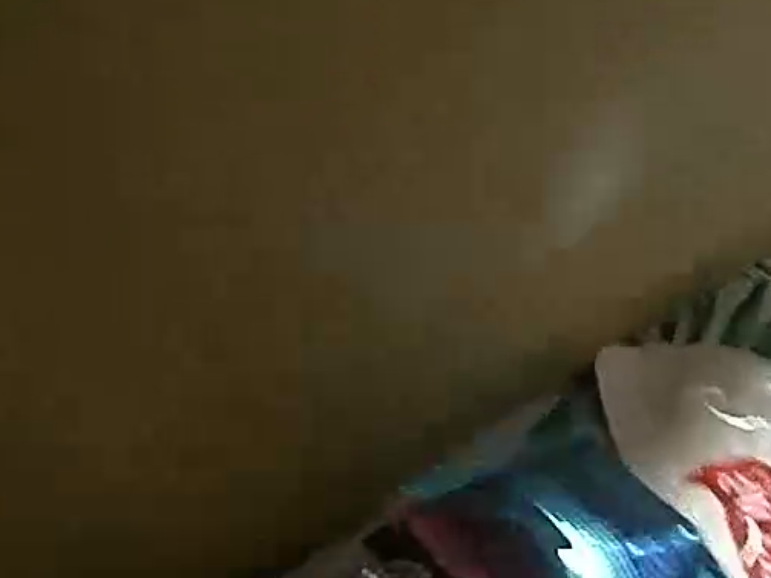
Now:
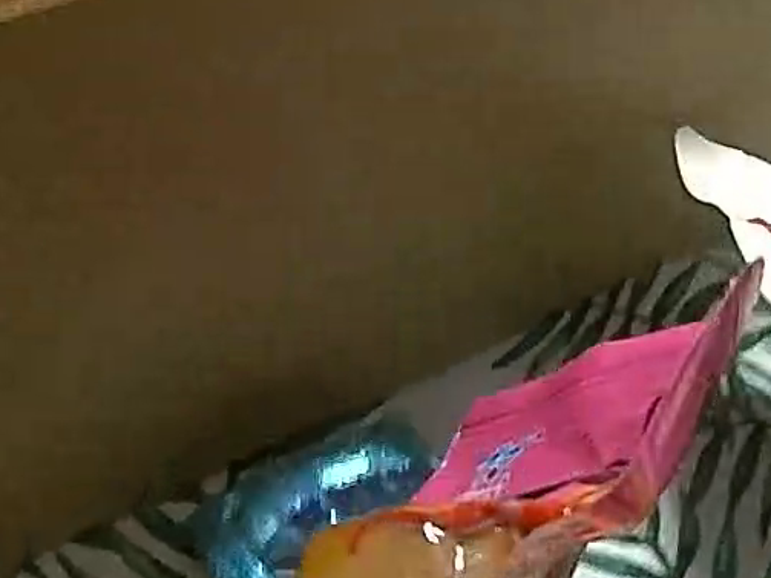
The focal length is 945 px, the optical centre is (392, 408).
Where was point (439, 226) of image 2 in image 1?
[463, 292]
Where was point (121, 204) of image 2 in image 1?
out of view
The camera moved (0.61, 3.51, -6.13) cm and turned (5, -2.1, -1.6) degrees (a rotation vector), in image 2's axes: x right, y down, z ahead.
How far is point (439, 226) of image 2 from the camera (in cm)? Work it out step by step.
Match in image 1: (463, 292)
Lens distortion: small
With the camera's turn undone = (463, 292) rotated by (-5, 2.1, 1.6) degrees = (499, 377)
Disparity in y = 377 − 226 = 151 px
Pixels from centre = 377 − 408 = -31 px
Depth = (focal length × move down − pixels from centre × move ahead) ÷ disparity = (945 × 3.51 − (-31) × (-6.13)) ÷ 151 = (3316.95 − 190.03) ÷ 151 = 3126.92 ÷ 151 = 20.7 cm
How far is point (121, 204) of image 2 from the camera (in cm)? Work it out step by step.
Match in image 1: out of view, so can't triangulate
Depth by eye ≈ 15.1 cm
